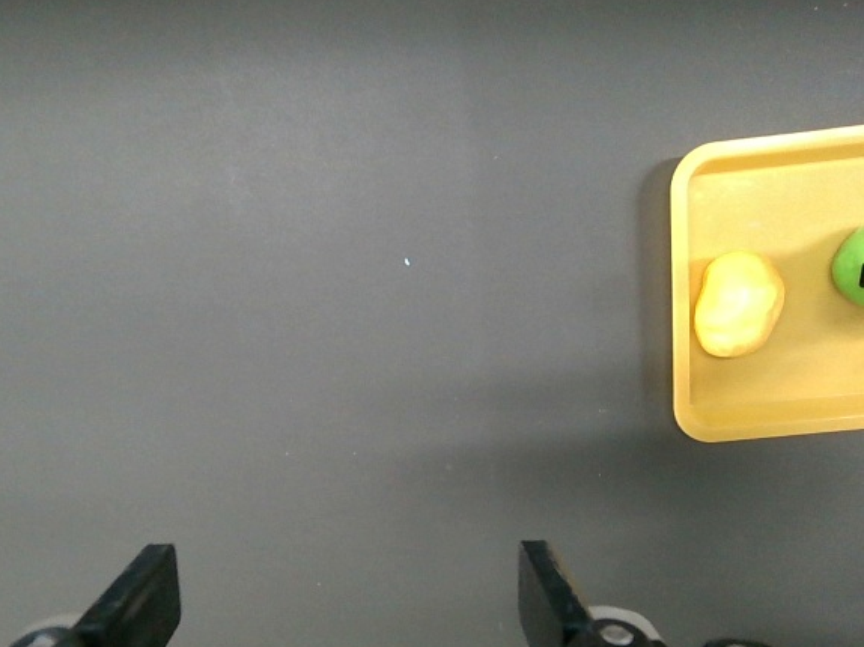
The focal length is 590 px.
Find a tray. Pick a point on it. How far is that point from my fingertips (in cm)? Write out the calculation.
Where the fingertips would meet: at (350, 580), depth ≈ 16.4 cm
Tray: at (781, 196), depth ≈ 51.3 cm
Forward = object depth − fingertip depth = 51.3 − 16.4 = 34.9 cm
Right of the fingertips ≈ 36.1 cm
Down from the fingertips ≈ -20.8 cm
Total distance = √(forward² + right² + down²) = √(34.9² + 36.1² + (-20.8)²) = 54.3 cm
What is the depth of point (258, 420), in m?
0.57
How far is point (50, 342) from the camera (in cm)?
56.5
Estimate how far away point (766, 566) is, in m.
0.58
